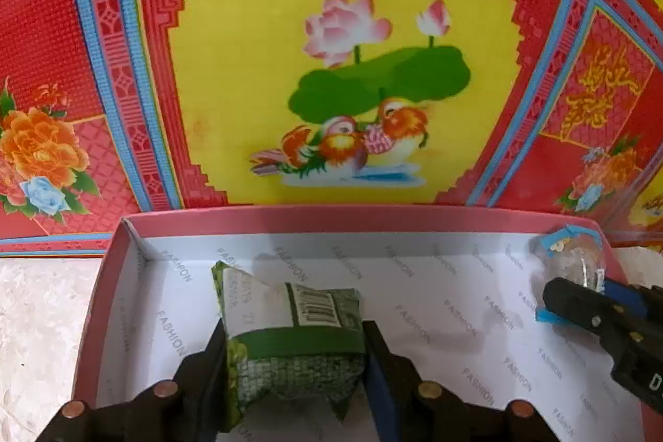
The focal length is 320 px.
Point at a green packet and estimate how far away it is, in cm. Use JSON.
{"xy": [296, 340], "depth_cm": 9.2}
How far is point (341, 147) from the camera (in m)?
0.11
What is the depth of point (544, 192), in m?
0.13
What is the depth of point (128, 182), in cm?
11.3
